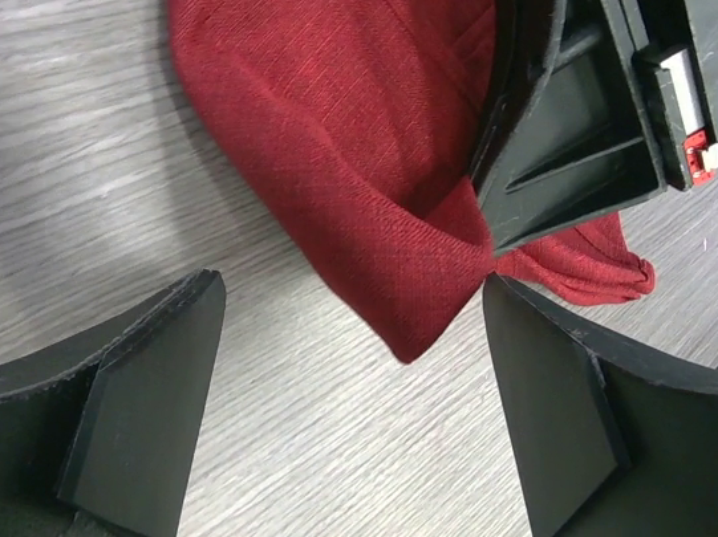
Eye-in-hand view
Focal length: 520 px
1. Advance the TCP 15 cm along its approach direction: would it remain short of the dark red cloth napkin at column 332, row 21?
Nope
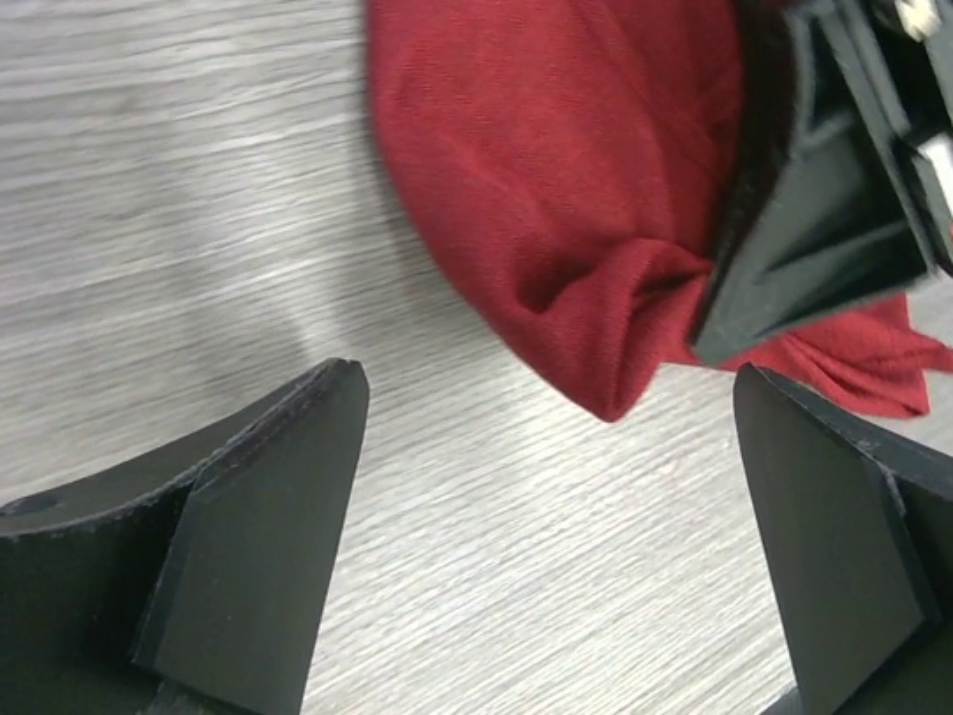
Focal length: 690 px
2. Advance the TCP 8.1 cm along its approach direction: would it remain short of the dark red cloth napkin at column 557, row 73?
Yep
